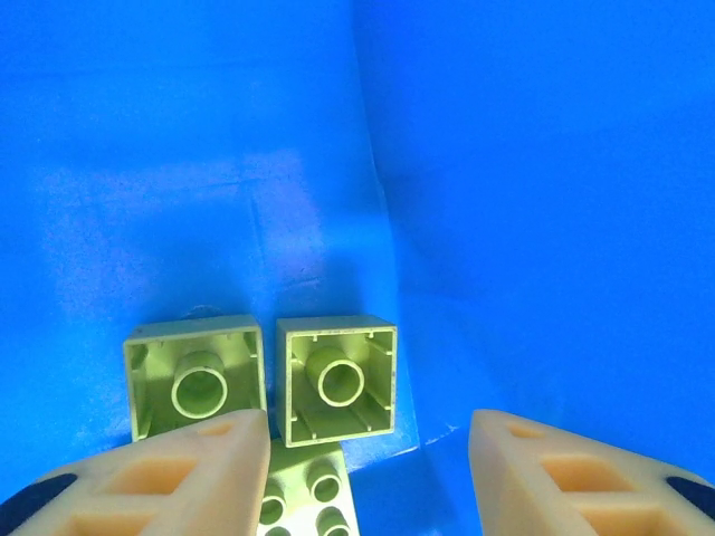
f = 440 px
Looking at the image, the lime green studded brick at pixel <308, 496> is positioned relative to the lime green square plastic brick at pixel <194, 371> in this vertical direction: down.
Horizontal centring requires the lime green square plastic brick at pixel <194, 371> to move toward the right.
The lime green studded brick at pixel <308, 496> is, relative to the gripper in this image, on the left.
